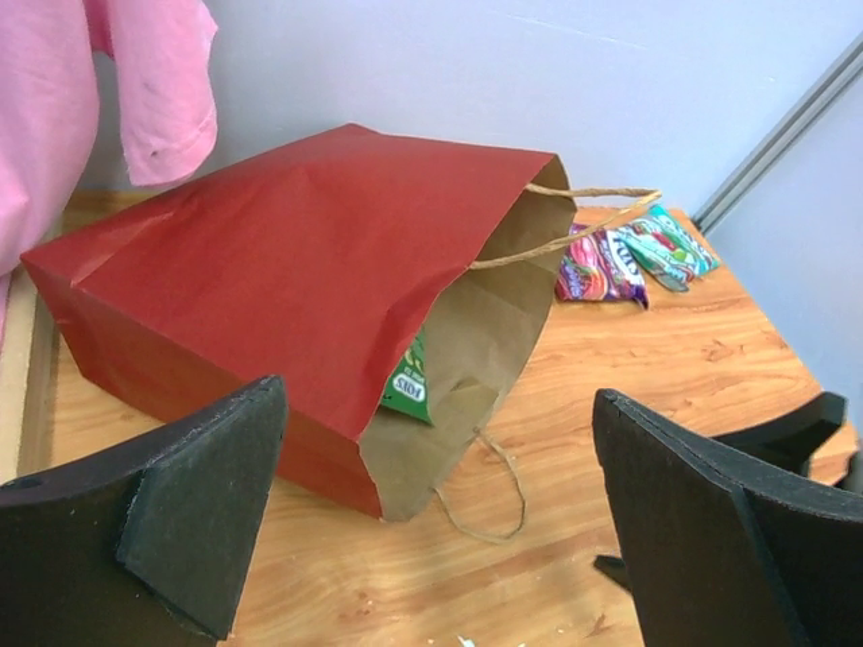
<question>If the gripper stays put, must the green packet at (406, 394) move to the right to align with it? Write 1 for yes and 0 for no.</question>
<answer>1</answer>
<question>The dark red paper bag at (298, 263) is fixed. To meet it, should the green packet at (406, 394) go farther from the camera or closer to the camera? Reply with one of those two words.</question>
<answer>Closer</answer>
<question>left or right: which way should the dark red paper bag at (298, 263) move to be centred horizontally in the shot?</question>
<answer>Right</answer>
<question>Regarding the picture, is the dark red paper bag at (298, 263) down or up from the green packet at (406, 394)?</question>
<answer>Up</answer>
